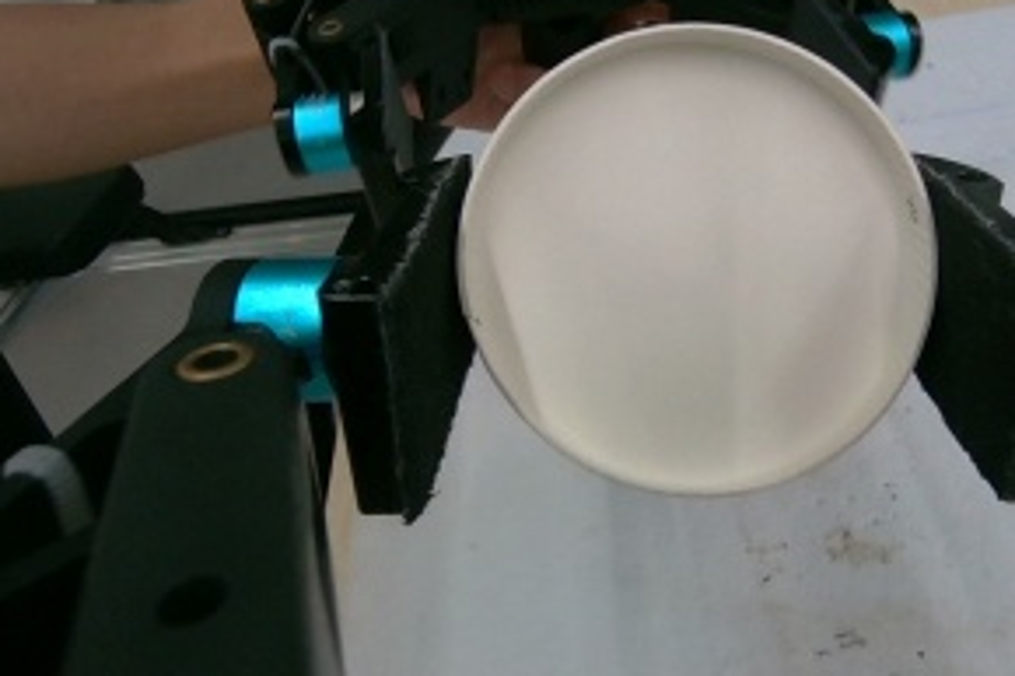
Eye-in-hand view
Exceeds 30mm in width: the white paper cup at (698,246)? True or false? True.
